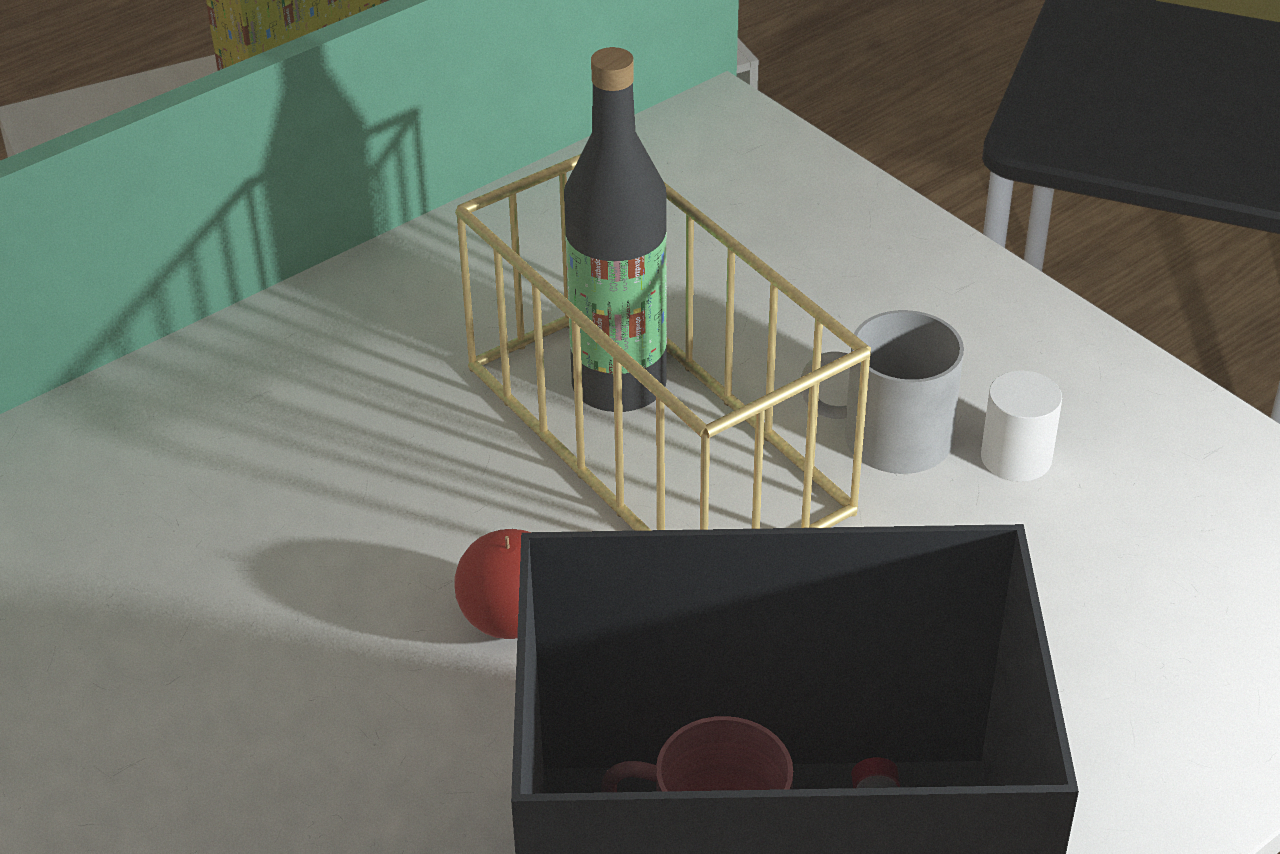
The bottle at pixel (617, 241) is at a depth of 5.2 feet.
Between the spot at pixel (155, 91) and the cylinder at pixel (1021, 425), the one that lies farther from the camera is the spot at pixel (155, 91).
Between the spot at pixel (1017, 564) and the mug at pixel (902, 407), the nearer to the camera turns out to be the spot at pixel (1017, 564).
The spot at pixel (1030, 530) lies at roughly 5.2 feet from the camera.
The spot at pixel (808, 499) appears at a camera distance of 5.1 feet.
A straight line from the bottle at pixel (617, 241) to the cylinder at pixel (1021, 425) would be 1.1 feet long.
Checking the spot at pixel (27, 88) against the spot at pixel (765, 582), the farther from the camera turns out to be the spot at pixel (27, 88).
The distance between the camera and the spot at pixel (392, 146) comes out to 6.0 feet.
